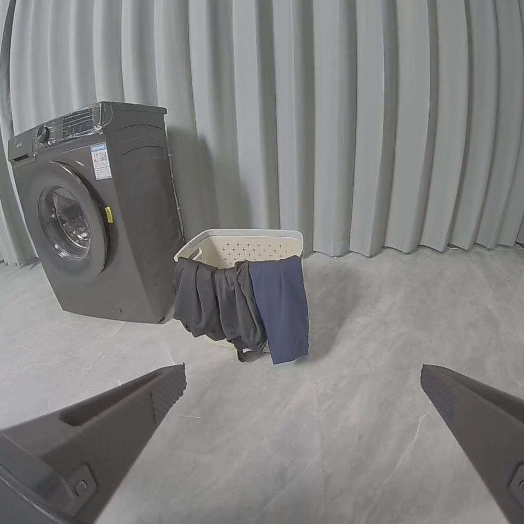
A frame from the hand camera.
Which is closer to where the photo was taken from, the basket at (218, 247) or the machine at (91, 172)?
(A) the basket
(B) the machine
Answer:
B
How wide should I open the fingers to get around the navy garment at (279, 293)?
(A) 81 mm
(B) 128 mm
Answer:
B
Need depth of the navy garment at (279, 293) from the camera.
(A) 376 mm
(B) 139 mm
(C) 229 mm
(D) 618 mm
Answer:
D
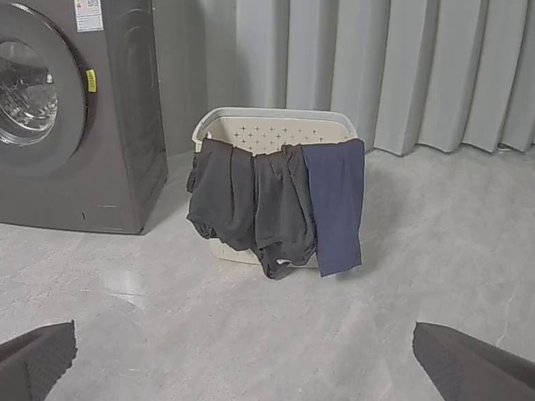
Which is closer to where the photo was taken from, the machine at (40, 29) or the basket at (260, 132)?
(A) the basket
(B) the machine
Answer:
B
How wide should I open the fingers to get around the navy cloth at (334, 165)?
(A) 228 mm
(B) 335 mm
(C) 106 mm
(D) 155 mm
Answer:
C
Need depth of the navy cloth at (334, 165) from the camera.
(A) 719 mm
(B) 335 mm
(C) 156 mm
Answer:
A
